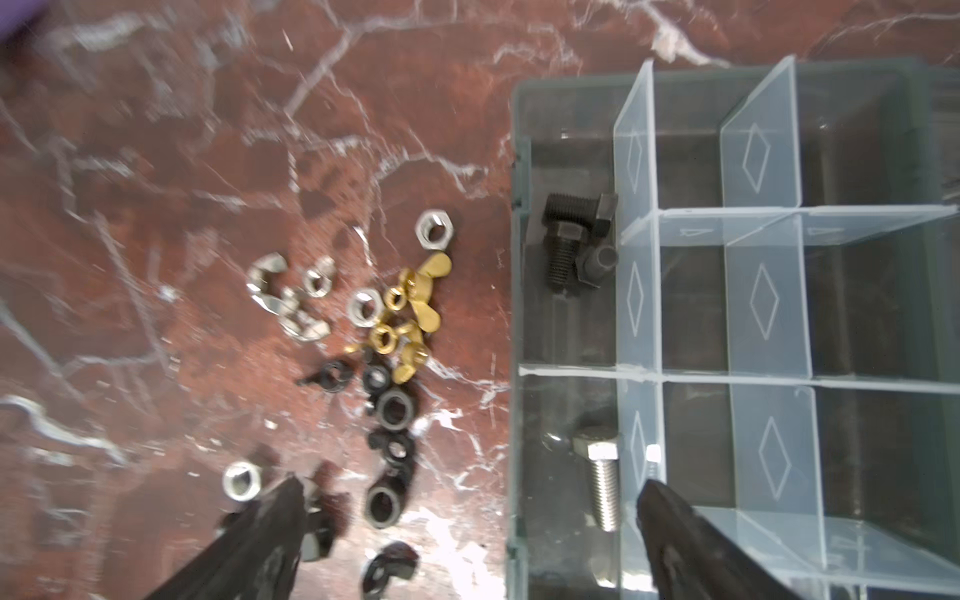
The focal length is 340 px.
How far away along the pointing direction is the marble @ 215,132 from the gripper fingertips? 23.2 cm
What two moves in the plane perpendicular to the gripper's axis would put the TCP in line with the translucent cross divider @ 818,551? 14.6 cm right, then 6.1 cm down
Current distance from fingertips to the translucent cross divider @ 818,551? 15.9 cm
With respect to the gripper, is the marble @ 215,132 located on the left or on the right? left
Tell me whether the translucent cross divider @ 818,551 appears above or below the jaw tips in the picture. below
